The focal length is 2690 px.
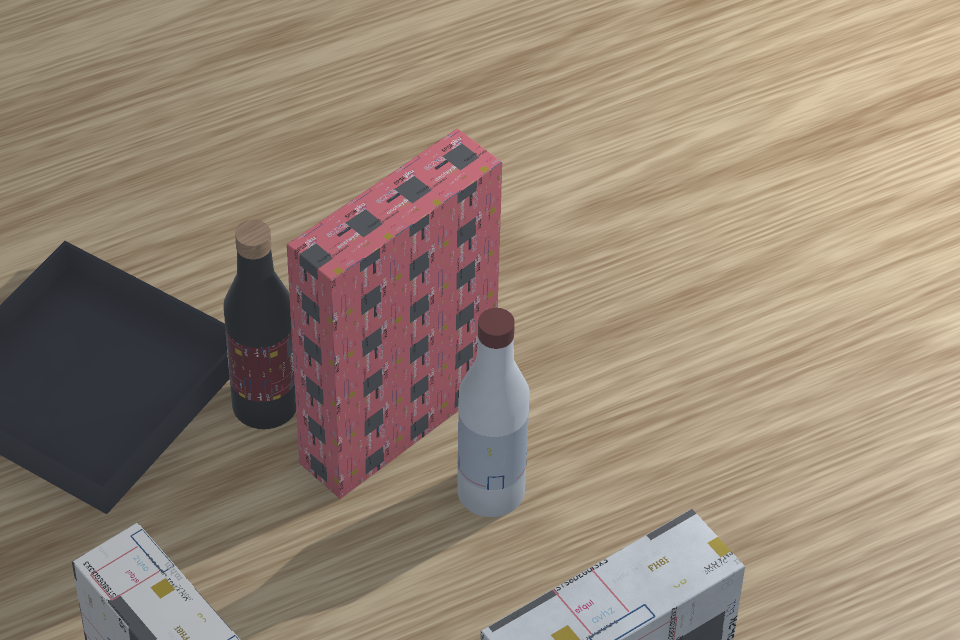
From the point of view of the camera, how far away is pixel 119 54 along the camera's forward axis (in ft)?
8.960

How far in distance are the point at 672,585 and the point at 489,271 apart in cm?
36.0

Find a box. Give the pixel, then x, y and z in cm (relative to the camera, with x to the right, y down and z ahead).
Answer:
(392, 309), at (-7.3, -0.9, 224.7)

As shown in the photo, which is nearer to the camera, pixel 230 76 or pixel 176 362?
pixel 176 362

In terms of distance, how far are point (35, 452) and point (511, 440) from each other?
1.387 ft

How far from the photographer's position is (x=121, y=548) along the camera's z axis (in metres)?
2.098

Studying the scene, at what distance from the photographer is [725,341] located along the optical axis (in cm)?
250.0

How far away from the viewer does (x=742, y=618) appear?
2.301 m

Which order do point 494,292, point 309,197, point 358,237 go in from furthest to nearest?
point 309,197
point 494,292
point 358,237

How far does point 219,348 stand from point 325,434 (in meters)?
0.204

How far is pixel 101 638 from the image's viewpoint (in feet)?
6.989

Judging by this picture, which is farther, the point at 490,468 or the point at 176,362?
the point at 176,362

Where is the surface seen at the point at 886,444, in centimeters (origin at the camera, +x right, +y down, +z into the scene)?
(36.6, 11.2, 242.5)

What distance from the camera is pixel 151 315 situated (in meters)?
2.505

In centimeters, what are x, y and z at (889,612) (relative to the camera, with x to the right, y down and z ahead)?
(35.1, 25.1, 230.8)

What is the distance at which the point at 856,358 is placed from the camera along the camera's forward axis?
248.9cm

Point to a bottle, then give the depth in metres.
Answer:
[259,334], 2.323 metres

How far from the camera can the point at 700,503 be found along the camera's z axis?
237.9 centimetres

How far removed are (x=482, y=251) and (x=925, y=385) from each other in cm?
45.5
